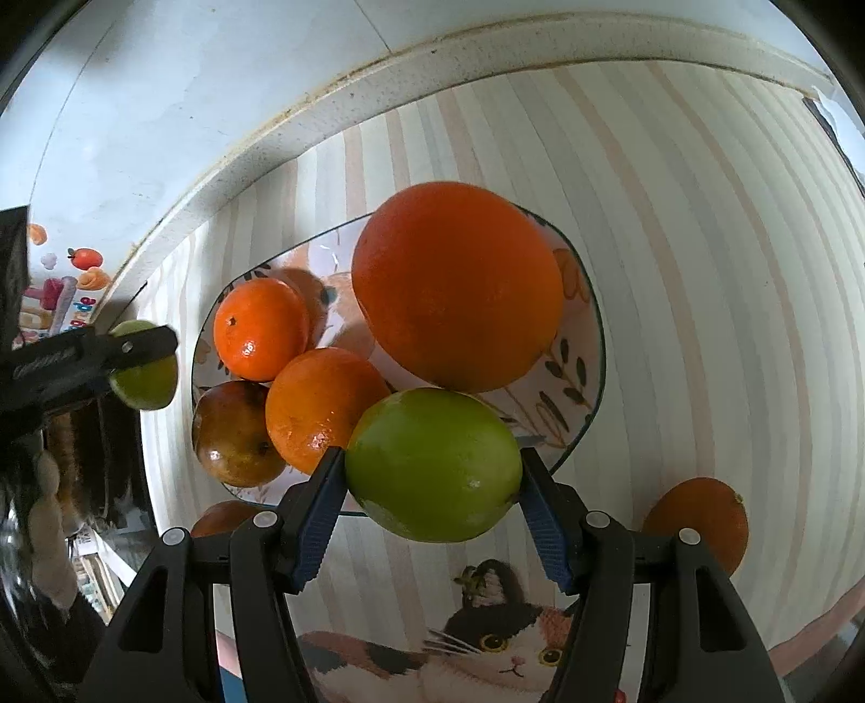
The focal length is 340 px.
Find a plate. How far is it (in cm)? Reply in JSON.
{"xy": [586, 346], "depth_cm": 12.9}
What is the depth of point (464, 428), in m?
0.10
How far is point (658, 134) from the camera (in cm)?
13.9
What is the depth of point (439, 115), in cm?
19.5
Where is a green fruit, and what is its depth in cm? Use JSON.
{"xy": [432, 465], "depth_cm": 9.1}
